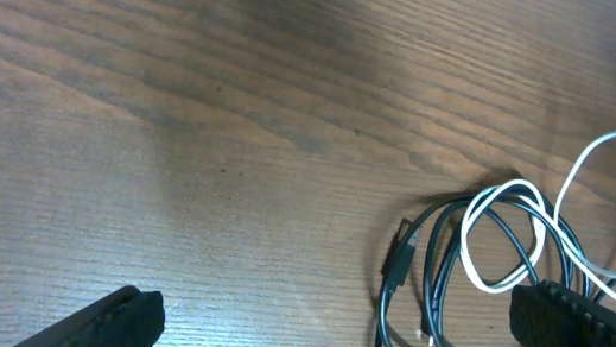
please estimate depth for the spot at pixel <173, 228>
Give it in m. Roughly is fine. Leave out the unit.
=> 0.22
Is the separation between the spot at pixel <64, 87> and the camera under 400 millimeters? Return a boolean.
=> True
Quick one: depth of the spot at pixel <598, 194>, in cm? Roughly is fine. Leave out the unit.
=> 31
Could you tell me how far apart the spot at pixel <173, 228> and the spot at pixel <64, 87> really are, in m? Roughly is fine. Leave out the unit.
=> 0.09
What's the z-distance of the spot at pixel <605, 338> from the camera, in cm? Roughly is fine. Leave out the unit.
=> 6
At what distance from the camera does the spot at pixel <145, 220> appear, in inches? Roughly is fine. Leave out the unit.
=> 8
